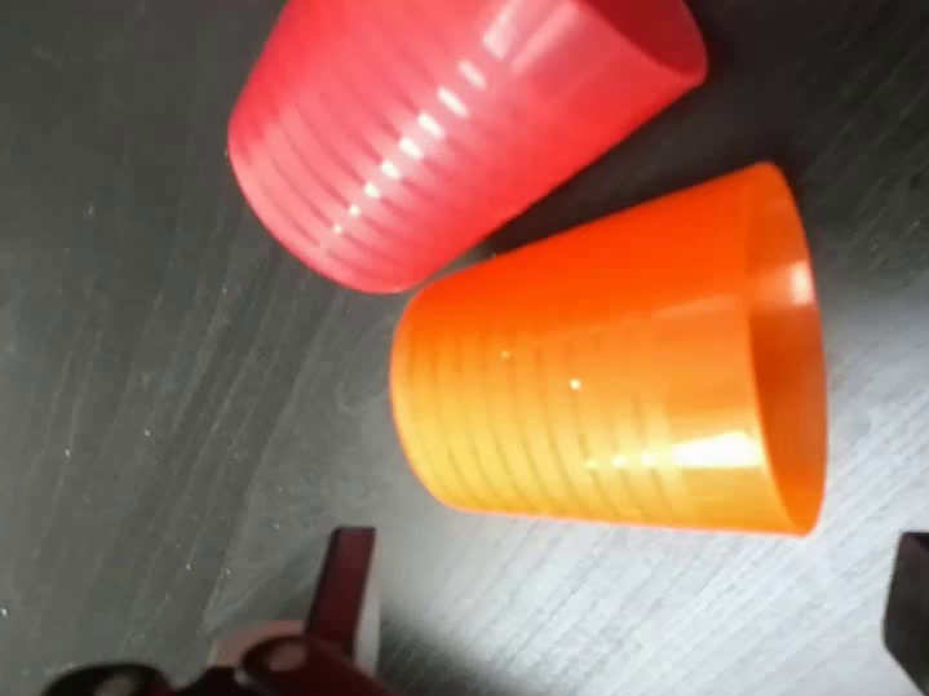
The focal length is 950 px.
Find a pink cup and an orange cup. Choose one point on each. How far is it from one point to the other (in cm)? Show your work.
Pink cup: at (437, 134), depth: about 18.0 cm
Orange cup: at (593, 382), depth: about 17.7 cm
Offset in the image plane: about 5.6 cm
Depth offset = 18.0 - 17.7 = 0.3 cm
Distance = sqrt(offset in the image plane^2 + depth offset^2) = sqrt(5.6^2 + 0.3^2) = 5.6 cm
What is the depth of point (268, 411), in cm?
29.4
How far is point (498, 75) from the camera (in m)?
0.17
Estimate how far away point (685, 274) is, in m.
0.17
